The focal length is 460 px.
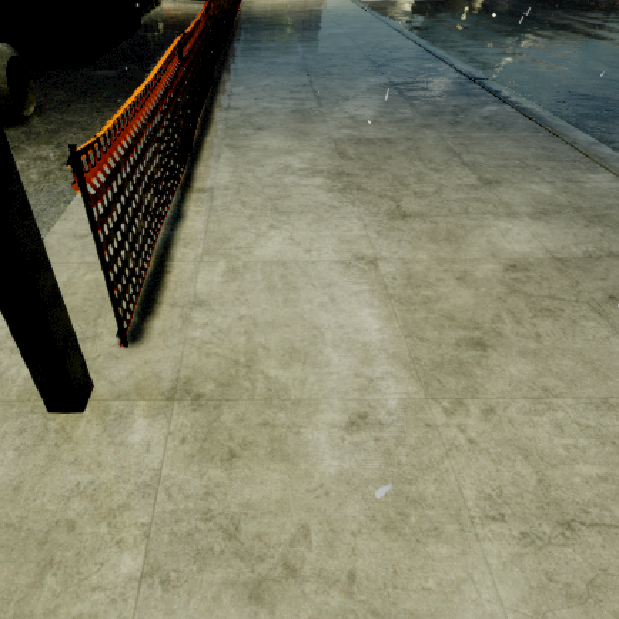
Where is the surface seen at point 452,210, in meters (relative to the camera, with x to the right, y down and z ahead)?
(1.16, -0.83, 3.95)

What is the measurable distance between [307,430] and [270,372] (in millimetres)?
394

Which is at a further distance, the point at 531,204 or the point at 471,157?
the point at 471,157

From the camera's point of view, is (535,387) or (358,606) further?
(535,387)

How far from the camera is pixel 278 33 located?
433 inches

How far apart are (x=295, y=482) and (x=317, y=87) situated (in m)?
6.54

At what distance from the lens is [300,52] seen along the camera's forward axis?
919 centimetres

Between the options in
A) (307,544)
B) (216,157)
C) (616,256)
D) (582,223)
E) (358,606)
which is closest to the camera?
(358,606)

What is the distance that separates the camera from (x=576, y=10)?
646 inches

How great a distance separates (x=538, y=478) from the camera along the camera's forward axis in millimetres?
2062

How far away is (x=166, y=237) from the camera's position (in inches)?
134

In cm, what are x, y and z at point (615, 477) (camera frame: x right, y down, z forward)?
(126, 70, 210)

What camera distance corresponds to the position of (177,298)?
112 inches

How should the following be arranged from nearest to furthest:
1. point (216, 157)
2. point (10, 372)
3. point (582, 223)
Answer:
point (10, 372), point (582, 223), point (216, 157)

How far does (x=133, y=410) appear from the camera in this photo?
2.15m

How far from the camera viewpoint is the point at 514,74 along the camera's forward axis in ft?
29.3

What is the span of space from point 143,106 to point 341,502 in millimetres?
2620

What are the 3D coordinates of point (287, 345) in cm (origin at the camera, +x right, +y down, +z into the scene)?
(-14, 20, 257)

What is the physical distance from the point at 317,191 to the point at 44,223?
8.04 feet

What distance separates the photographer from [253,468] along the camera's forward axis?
1.97 m

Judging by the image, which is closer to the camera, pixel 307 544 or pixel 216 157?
pixel 307 544

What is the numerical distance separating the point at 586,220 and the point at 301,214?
225 centimetres

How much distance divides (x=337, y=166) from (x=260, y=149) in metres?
0.93
